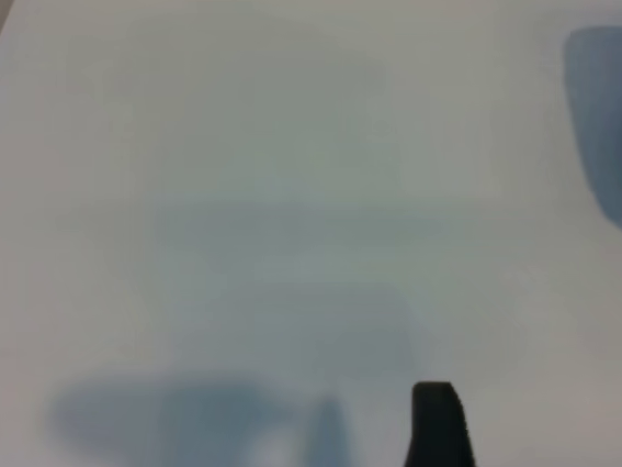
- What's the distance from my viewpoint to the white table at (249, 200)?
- 11.0 inches
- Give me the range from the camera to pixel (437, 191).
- 11.1 inches
